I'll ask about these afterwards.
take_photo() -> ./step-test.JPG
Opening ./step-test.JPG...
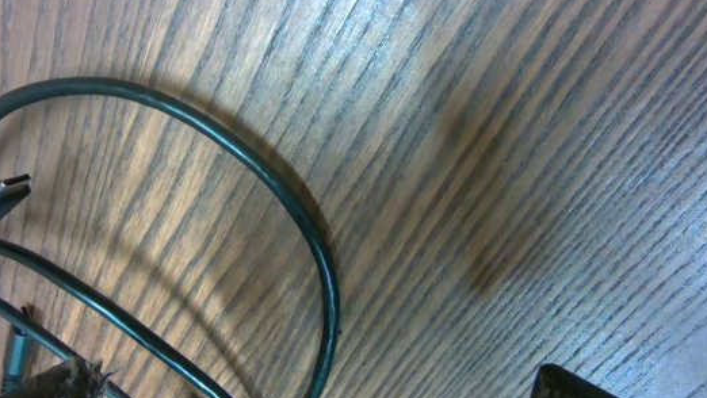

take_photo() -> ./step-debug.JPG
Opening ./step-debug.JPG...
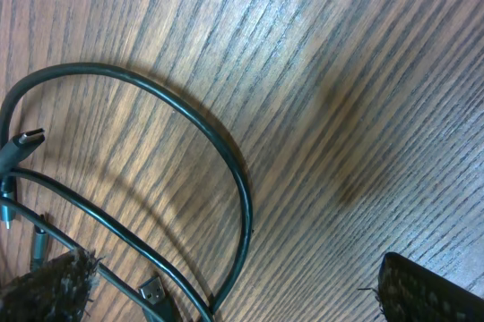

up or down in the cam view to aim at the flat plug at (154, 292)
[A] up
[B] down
B
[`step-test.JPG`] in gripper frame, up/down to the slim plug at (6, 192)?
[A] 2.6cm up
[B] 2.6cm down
A
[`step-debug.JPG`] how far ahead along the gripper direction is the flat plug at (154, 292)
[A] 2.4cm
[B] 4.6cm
B
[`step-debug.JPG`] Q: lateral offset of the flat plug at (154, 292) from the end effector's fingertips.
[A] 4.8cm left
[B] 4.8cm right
A
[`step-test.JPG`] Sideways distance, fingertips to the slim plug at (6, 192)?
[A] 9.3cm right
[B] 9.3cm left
B
